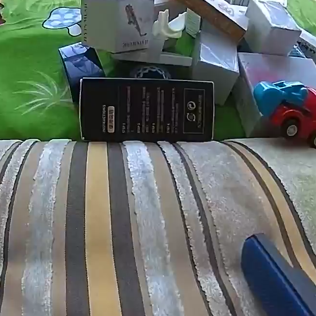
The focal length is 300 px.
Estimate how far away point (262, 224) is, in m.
0.114
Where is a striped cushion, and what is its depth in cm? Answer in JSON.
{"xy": [103, 200], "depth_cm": 12.3}
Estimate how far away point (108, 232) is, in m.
0.111
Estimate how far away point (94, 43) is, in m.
0.215
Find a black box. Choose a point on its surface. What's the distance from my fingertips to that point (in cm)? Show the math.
Where the fingertips would meet: pixel (116, 224), depth ≈ 13.1 cm
Black box: pixel (147, 109), depth ≈ 18.1 cm
Forward = object depth - fingertip depth = 18.1 - 13.1 = 5.0 cm
Right of the fingertips ≈ 1.9 cm
Down from the fingertips ≈ -5.8 cm
Total distance = √(forward² + right² + down²) = √(5.0² + 1.9² + (-5.8)²) = 7.9 cm
